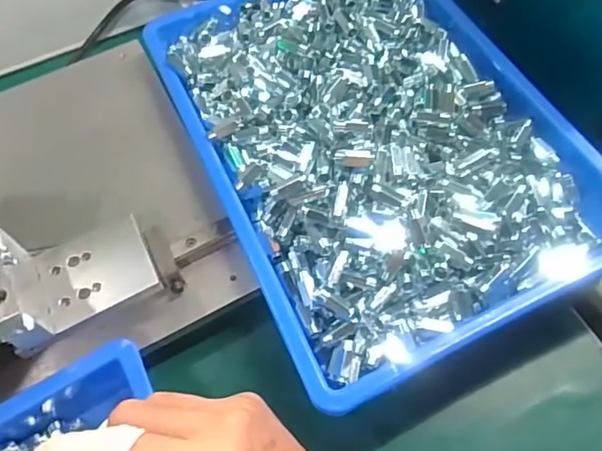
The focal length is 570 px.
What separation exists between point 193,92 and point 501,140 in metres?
0.24

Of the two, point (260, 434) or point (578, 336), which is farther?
point (578, 336)

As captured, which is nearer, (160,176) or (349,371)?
(349,371)

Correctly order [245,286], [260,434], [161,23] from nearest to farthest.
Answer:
[260,434]
[245,286]
[161,23]

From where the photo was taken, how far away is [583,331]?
37.6cm

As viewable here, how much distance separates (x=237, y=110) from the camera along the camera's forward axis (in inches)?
16.91

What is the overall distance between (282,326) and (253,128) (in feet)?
0.51

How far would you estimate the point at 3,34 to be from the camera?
0.55m

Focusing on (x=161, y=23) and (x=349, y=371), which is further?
(x=161, y=23)

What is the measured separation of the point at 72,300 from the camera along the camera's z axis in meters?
0.37

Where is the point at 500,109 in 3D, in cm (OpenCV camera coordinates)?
(15.0, -8.8, 41.3)

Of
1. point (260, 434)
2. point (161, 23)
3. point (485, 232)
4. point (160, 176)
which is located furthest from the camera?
point (161, 23)

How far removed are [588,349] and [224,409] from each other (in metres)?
0.25

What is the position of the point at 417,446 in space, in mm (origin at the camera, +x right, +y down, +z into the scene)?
(73, 137, 354)

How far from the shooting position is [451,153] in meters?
0.41

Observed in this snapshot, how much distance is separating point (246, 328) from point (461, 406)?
155 millimetres

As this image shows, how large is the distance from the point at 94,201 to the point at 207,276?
11.4 centimetres

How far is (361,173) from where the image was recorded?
0.39 m

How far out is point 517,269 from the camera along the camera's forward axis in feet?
1.20

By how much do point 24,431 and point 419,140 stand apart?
0.33 meters

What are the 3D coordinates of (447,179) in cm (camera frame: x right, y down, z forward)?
(10.2, -3.2, 38.7)

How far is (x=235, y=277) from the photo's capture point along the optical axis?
1.319ft

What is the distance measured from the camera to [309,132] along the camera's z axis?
406 mm
